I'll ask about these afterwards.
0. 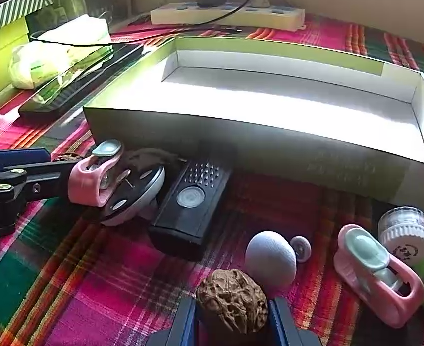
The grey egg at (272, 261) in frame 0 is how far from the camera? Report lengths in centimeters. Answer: 11.7
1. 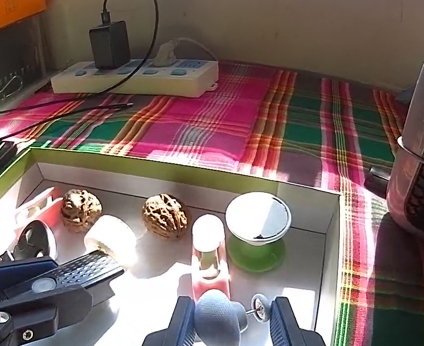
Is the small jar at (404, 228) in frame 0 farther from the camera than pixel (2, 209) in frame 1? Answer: no
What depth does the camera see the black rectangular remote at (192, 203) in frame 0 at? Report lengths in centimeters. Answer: 14.1
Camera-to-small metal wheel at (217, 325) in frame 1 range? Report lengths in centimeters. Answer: 9.7
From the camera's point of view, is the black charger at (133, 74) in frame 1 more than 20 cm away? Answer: yes
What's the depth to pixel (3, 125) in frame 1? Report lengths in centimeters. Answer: 36.6
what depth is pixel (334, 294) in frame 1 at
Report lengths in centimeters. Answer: 11.8
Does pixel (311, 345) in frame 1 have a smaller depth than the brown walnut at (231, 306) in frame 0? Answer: yes
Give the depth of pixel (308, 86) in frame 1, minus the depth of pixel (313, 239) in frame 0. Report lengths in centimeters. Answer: 25.0
